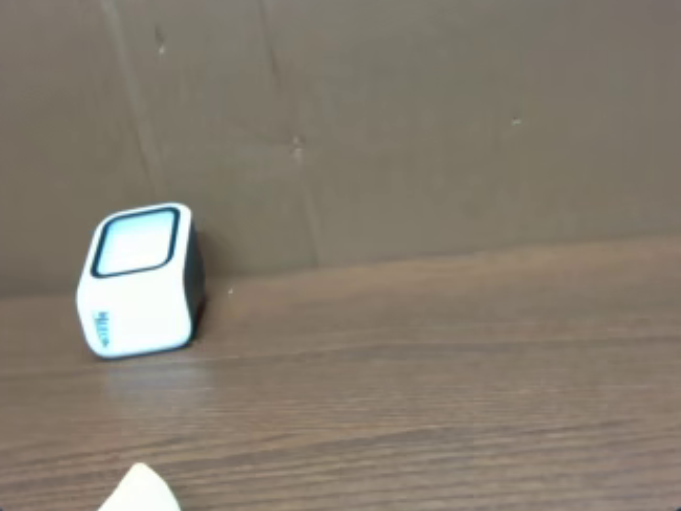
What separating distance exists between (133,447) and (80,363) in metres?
0.152

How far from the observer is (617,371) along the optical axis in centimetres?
42.7

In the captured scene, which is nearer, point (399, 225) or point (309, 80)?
point (309, 80)

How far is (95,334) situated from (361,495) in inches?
11.41

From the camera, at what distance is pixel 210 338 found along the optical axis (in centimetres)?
56.8

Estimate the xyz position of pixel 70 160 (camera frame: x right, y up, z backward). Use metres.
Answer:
(-0.267, 0.094, -0.673)

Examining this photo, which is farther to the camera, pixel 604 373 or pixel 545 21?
pixel 545 21

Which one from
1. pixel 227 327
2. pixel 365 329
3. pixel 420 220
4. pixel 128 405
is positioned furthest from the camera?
pixel 420 220

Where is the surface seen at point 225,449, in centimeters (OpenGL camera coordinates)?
(-7.3, -12.2, -42.2)

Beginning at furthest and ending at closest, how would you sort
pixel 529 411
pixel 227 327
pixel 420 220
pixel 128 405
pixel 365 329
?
1. pixel 420 220
2. pixel 227 327
3. pixel 365 329
4. pixel 128 405
5. pixel 529 411

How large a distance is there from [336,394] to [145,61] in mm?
357

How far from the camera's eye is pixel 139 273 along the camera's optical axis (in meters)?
0.552

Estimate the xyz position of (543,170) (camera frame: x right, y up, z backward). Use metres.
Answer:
(0.176, 0.073, -0.597)

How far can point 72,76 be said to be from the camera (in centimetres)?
63.6

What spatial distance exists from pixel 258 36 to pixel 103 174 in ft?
0.697

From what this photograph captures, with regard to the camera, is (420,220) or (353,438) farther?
(420,220)

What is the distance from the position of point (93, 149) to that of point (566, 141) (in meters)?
0.440

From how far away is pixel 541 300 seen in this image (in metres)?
0.527

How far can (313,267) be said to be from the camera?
2.207ft

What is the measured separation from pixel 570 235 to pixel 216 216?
13.14 inches

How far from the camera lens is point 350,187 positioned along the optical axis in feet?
2.076

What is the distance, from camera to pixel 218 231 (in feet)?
2.215

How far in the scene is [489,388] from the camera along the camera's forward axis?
0.433 m
